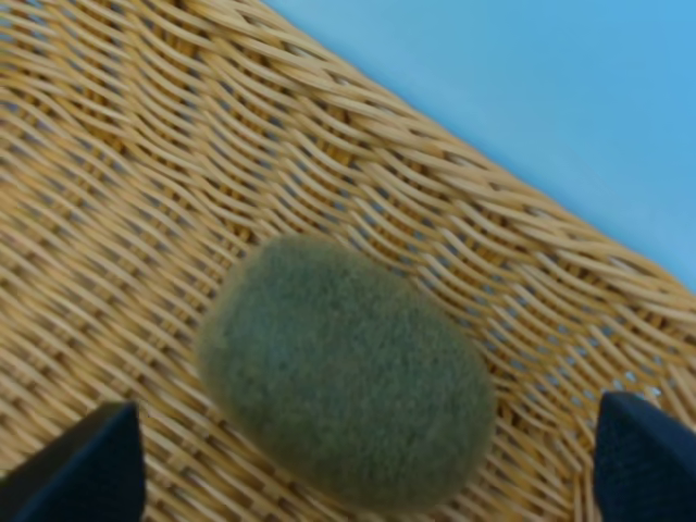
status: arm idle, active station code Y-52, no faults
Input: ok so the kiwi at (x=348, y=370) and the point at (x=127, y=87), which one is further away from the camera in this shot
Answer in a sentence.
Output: Between the kiwi at (x=348, y=370) and the point at (x=127, y=87), the more distant from the lens is the point at (x=127, y=87).
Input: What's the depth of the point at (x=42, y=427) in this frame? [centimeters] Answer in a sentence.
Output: The point at (x=42, y=427) appears at a camera distance of 17.3 cm.
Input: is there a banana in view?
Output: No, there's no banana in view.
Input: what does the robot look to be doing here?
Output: It looks like it's picking a fruit out of a basket or placing it in.
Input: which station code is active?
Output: Y-52
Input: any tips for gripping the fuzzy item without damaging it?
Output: gentle grip, don't squeeze hard
